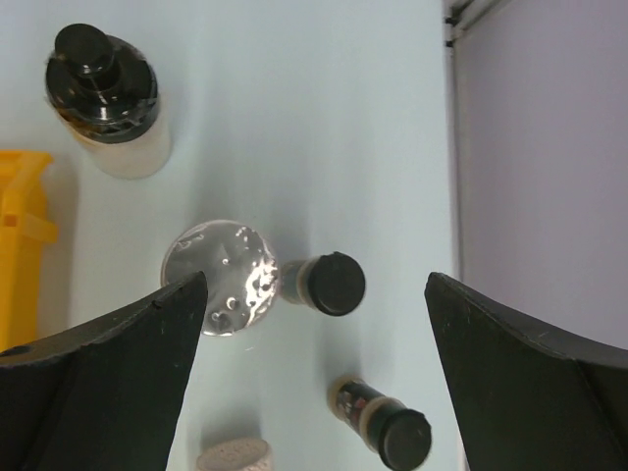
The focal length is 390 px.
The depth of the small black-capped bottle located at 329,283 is 25 cm.
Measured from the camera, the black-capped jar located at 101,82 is 20 cm away.
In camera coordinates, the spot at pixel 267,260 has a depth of 19 cm.
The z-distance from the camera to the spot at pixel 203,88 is 34 cm.
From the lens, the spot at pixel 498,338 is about 9 cm away.
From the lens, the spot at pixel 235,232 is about 19 cm away.
